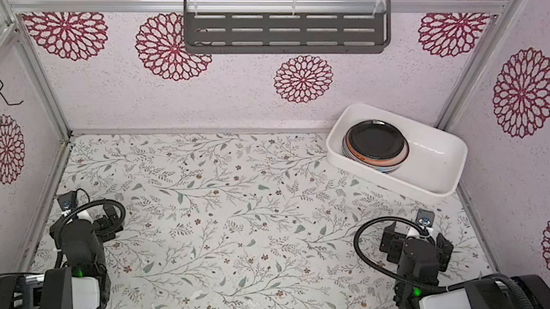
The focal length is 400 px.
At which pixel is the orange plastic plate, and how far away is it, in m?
(404, 152), 1.119 m
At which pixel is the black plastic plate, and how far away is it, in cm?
(375, 138), 113.9 cm
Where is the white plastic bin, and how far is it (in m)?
(436, 162), 1.161 m
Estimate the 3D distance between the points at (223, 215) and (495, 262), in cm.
70.7
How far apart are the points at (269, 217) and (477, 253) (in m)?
0.519
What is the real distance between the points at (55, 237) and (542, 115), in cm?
110.0
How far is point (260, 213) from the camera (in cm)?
105.1
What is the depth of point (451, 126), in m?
1.243
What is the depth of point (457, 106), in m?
1.184
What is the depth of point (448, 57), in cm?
110.1
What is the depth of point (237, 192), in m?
1.098
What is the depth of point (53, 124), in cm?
122.6
